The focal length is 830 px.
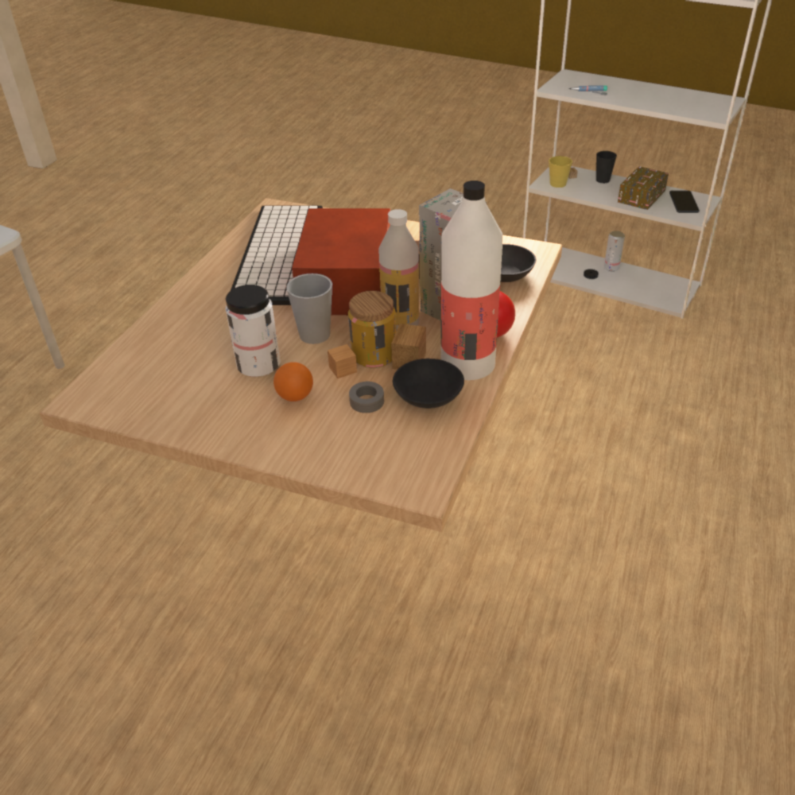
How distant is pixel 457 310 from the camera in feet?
4.046

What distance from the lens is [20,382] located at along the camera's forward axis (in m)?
2.533

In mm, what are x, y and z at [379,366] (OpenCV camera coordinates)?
(-29, -51, 1335)

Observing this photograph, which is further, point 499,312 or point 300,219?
point 300,219

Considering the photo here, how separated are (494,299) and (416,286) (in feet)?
0.605

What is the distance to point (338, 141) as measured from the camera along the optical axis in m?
3.848

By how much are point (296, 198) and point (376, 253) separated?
2102 mm

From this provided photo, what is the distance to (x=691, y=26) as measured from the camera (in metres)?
3.991

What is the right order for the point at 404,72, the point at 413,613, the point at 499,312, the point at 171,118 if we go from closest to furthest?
1. the point at 499,312
2. the point at 413,613
3. the point at 171,118
4. the point at 404,72

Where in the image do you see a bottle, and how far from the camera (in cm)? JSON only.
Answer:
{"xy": [401, 269], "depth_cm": 133.5}

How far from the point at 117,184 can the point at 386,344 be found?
267.8 centimetres

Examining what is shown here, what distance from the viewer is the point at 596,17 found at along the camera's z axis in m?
4.189

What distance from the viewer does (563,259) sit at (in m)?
2.967

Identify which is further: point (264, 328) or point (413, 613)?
point (413, 613)

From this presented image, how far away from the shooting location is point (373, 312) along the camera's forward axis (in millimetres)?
1278

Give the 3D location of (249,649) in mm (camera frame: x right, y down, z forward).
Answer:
(-322, 546, 1800)

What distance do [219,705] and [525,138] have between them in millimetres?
2945

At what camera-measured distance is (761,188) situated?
11.078 ft

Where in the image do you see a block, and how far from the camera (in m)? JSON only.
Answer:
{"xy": [408, 344], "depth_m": 1.303}
